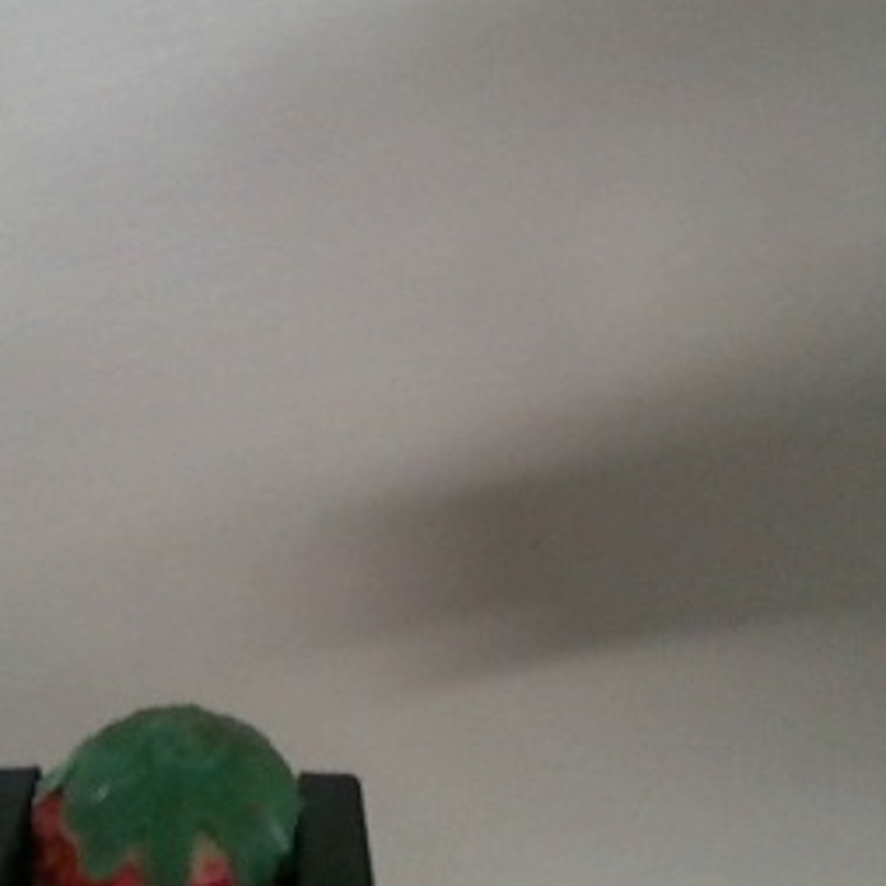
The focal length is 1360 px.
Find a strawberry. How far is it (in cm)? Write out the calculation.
Position in the image: (166, 817)
Edge pixels: (36, 871), (281, 871)
Span in pixels = 281 - 36 = 245 px
Physical span ≈ 2.4 cm
Depth = focal length * physical span / span in pixels = 1360 * 2.4 / 245 = 13.3 cm
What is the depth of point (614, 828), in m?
0.24
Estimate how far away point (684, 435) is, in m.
0.22
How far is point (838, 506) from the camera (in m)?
0.22
